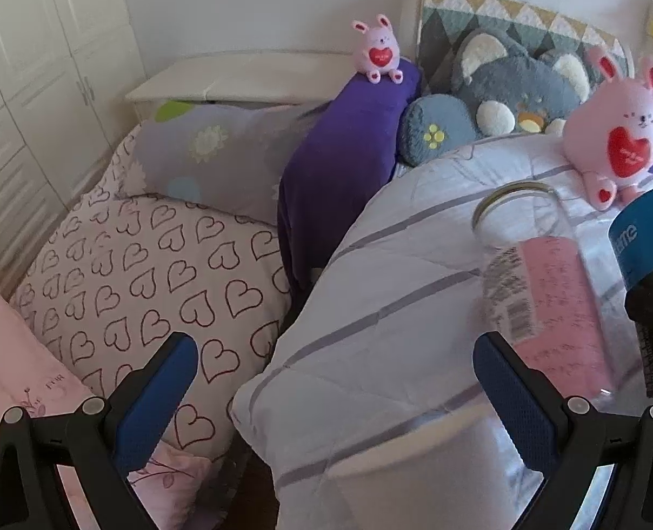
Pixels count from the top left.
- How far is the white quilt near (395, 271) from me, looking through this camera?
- Roughly 216 mm
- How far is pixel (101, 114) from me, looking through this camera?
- Roughly 1264 mm
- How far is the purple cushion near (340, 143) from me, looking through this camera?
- Roughly 539 mm
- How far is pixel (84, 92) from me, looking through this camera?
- Roughly 1111 mm
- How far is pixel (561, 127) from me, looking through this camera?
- Roughly 597 mm
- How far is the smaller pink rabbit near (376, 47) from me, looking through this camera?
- Roughly 634 mm
